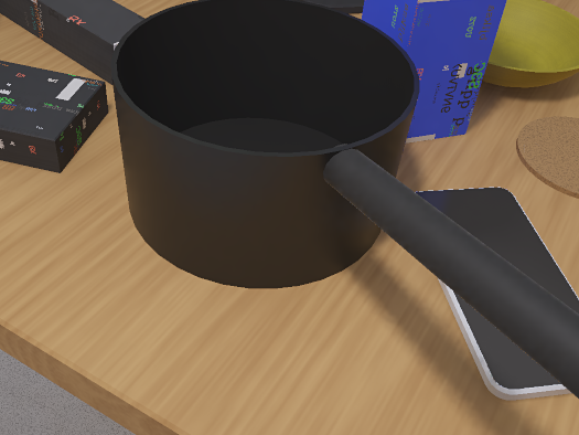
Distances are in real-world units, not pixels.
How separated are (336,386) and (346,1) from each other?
1.370 ft

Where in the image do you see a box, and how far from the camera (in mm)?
(52, 7), 530 mm

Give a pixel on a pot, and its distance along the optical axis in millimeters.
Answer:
(291, 200), 341 millimeters

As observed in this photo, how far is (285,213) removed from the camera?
1.138ft

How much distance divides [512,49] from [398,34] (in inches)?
8.34

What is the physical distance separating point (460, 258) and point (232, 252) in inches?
5.63

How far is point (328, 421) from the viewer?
328mm

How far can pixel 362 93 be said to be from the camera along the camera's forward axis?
0.45 m

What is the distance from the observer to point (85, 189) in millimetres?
435

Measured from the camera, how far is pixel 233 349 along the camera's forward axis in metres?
0.35

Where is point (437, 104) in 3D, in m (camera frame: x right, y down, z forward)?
(0.104, -0.080, 0.484)

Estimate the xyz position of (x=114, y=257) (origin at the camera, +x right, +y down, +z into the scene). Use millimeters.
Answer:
(-100, 23, 394)

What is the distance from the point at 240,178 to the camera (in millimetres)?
330

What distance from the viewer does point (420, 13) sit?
1.403 ft

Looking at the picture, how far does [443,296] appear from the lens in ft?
1.29
